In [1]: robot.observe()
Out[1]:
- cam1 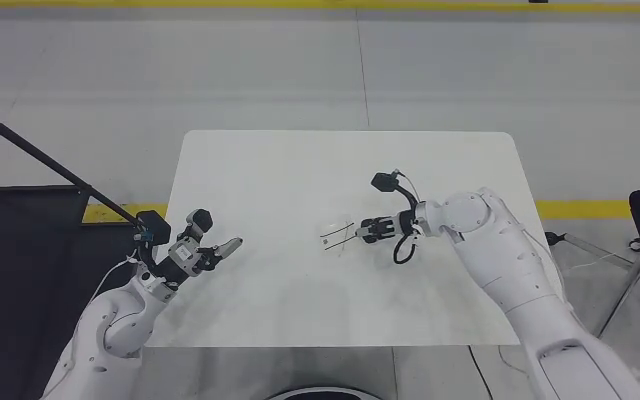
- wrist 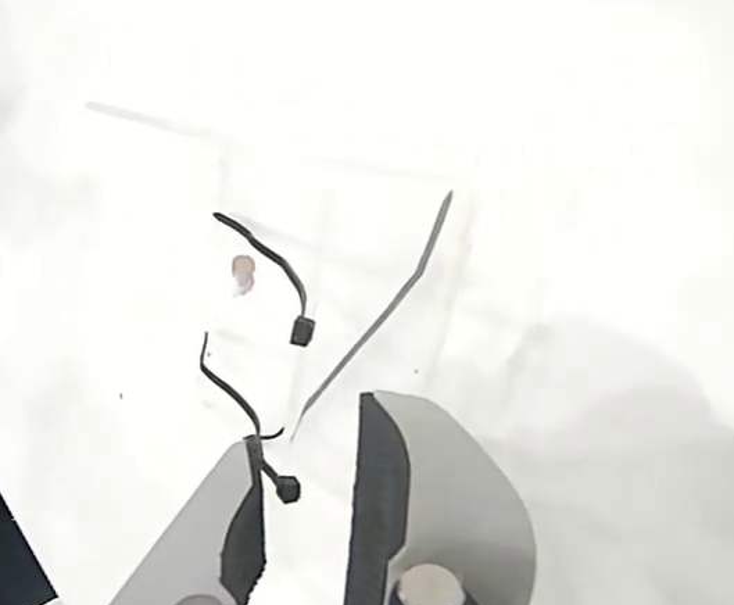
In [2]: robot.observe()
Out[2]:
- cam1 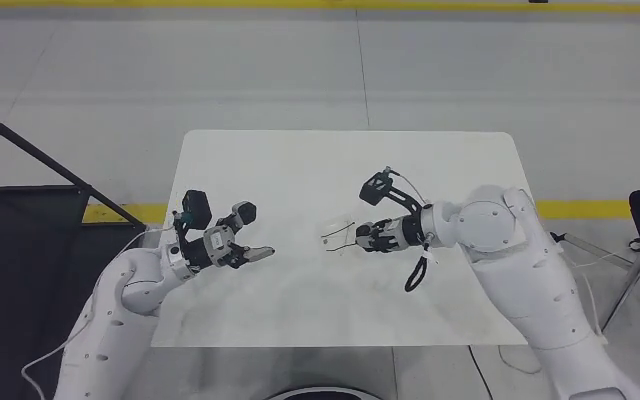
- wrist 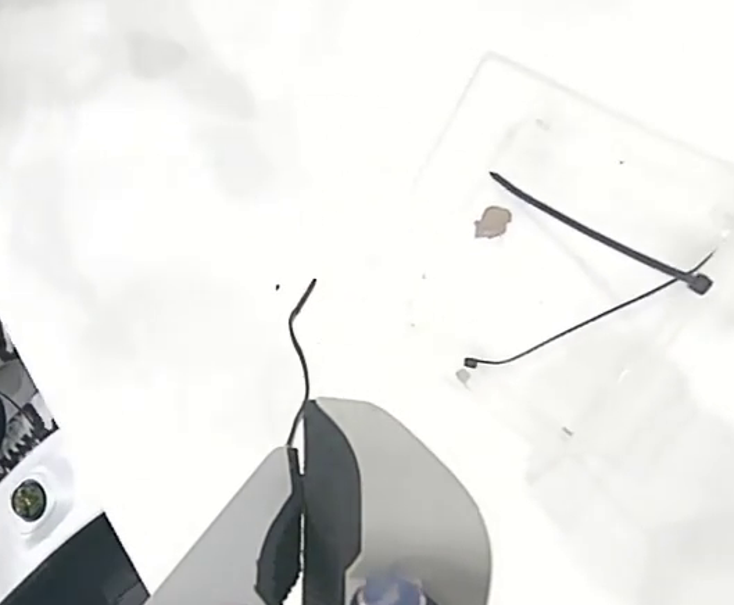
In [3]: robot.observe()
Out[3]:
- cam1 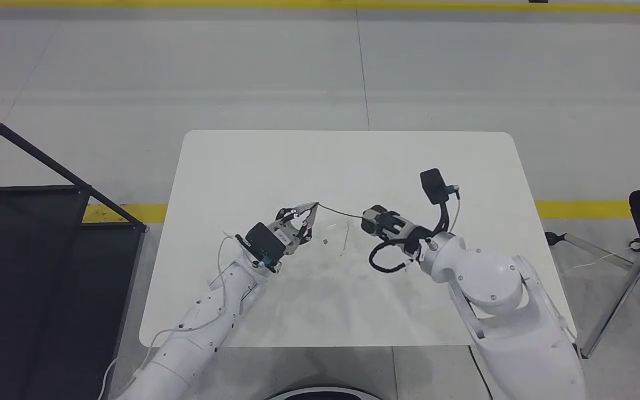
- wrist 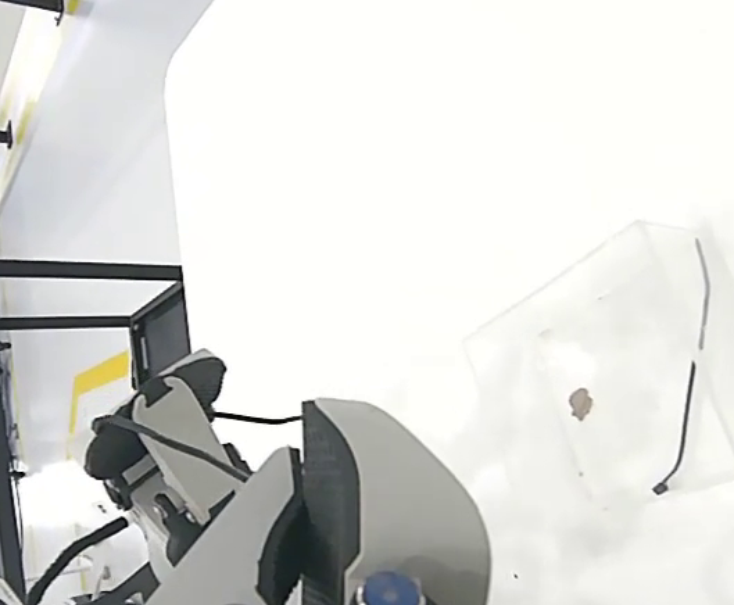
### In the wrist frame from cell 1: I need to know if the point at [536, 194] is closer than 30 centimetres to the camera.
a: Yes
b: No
a: Yes

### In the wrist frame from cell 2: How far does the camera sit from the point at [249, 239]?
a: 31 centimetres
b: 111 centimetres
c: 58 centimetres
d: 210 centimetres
a: 31 centimetres

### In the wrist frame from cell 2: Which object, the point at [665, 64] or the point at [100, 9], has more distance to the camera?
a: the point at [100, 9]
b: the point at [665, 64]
a: the point at [100, 9]

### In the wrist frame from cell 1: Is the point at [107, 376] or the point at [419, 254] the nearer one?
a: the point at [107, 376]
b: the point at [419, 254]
b: the point at [419, 254]

